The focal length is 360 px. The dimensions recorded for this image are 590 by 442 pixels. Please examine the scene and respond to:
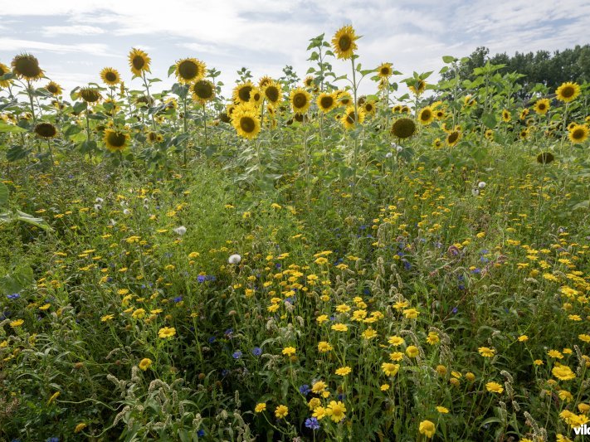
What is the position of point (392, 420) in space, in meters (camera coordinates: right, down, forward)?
(0.44, 0.91, 1.65)

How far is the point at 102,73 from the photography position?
605 cm

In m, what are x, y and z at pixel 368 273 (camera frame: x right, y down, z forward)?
(0.55, 0.39, 2.70)

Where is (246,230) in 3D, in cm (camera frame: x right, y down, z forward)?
(-46, 9, 347)

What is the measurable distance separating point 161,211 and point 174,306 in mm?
1354

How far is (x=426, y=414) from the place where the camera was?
145 cm

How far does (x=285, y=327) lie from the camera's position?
6.19 feet

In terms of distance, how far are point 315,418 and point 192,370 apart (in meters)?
0.93

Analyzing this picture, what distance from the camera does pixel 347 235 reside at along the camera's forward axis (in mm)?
3306

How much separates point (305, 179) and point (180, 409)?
330 centimetres

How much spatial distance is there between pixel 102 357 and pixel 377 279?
1633 millimetres

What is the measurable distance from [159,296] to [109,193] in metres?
1.78

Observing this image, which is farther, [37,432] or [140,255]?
[140,255]

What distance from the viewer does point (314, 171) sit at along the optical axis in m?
5.51

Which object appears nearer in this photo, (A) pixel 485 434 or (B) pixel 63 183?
(A) pixel 485 434

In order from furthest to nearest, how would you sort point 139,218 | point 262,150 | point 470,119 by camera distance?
point 470,119
point 262,150
point 139,218

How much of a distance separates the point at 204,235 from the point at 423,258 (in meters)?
1.73

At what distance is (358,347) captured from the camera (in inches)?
80.8

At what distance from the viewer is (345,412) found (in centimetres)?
159

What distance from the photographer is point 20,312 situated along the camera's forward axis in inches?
95.0

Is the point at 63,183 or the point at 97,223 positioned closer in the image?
the point at 97,223

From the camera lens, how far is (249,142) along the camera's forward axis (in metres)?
6.13

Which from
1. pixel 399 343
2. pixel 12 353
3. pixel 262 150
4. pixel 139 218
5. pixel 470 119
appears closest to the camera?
pixel 399 343
